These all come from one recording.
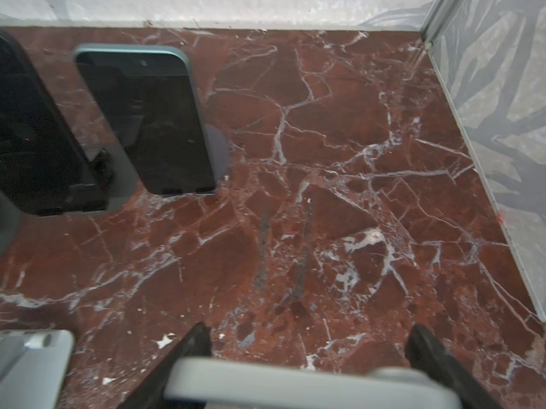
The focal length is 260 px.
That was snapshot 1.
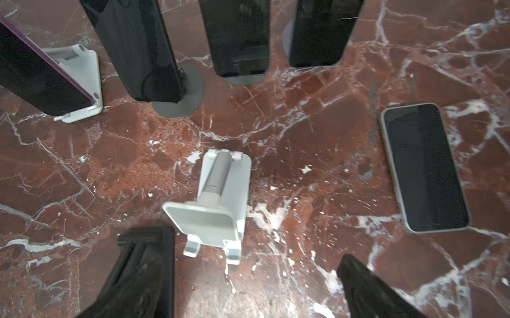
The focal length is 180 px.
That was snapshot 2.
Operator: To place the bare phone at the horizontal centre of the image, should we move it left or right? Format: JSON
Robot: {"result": "left"}
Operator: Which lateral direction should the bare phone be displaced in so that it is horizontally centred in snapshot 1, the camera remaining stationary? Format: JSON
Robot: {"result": "right"}
